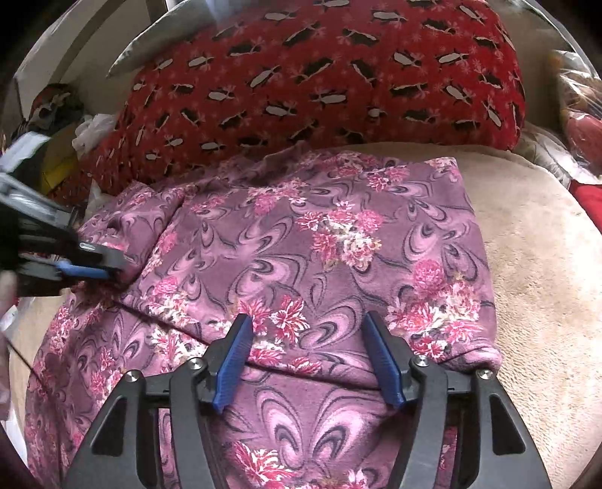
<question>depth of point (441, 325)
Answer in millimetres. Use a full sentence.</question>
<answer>Point (441, 325) is at a depth of 97 millimetres.</answer>
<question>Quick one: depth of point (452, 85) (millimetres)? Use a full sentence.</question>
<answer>From where the picture was taken, point (452, 85) is about 225 millimetres away.</answer>
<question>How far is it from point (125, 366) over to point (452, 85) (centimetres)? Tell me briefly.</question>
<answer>Straight-line distance, point (125, 366) to point (452, 85): 50.4 centimetres.</answer>
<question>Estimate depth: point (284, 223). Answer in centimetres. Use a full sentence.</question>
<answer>The distance between the lens and point (284, 223) is 17.5 centimetres.</answer>
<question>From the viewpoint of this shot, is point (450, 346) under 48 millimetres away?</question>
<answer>no</answer>
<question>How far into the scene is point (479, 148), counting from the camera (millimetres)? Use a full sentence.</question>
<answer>From where the picture was taken, point (479, 148) is about 239 millimetres away.</answer>
